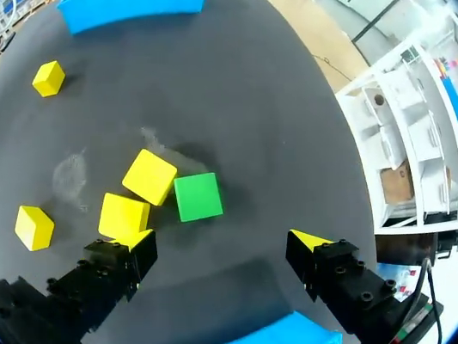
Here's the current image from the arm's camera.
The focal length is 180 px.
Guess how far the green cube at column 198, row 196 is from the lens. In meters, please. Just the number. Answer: 0.118
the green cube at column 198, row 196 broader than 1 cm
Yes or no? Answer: yes
